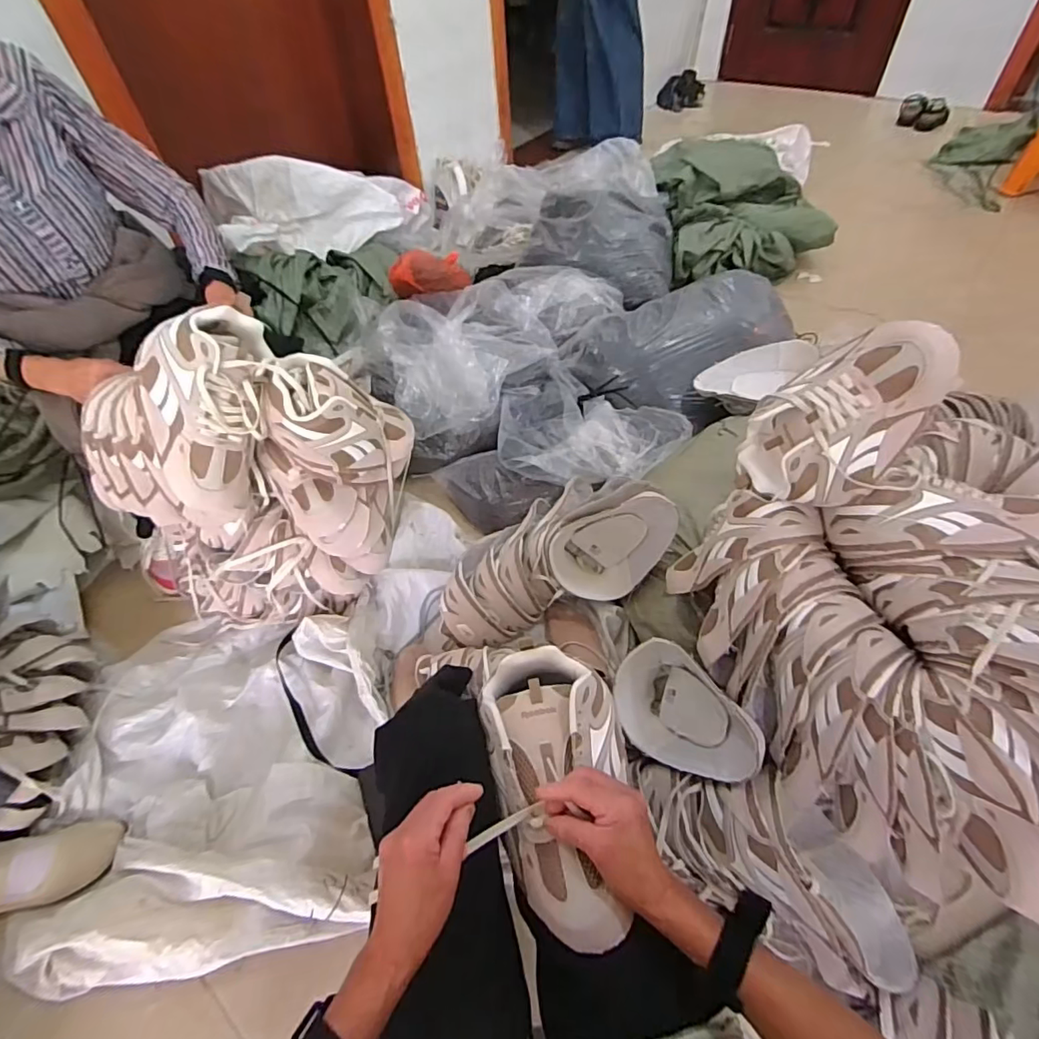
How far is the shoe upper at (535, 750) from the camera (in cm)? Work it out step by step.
Endpoints: (537, 647), (595, 955)
True size: about 29.1 cm
Apparent size = sqrt((595 - 537)^2 + (955 - 647)^2) = 313 px
Focal length: about 520 px
Distance from the camera = focal length * true size / apparent size = 520 * 29.1 / 313 = 48.3 cm
